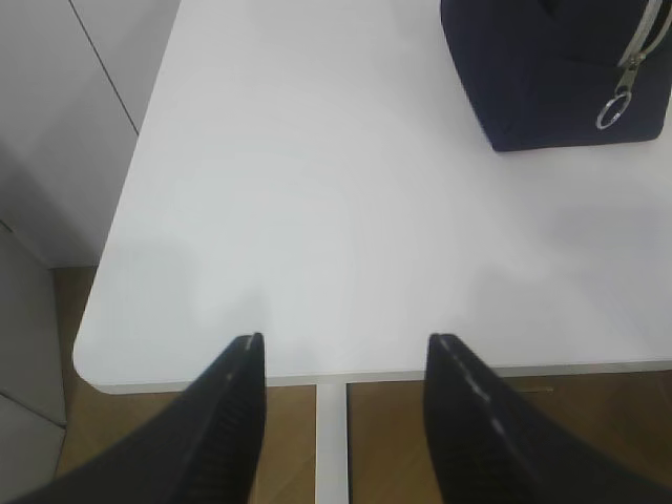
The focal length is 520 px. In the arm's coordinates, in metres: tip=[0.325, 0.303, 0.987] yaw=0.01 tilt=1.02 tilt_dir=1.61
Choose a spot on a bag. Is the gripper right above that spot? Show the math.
Bag: at (557, 72)
Going straight down, the gripper lands: below the picture
Offset right in the picture ≈ 0.131 m
Offset up in the picture ≈ 0.238 m
Picture right, in the arm's axes = (cos(yaw), sin(yaw)) = (cos(0.01), sin(0.01)) = (1.000, 0.010)
Picture up, in the arm's axes = (-sin(yaw), cos(yaw)) = (-0.010, 1.000)
Move = offset right * picture right + offset up * picture up = 0.131 * (1.000, 0.010) + 0.238 * (-0.010, 1.000) = (0.129, 0.239) m
Target = tip + move = (0.325, 0.303) + (0.129, 0.239) = (0.454, 0.542) m
Distance to move = sqrt(0.129^2 + 0.239^2) = 0.272 m
Lined up (within 0.02 m)? 0.272 >= 0.02, so no
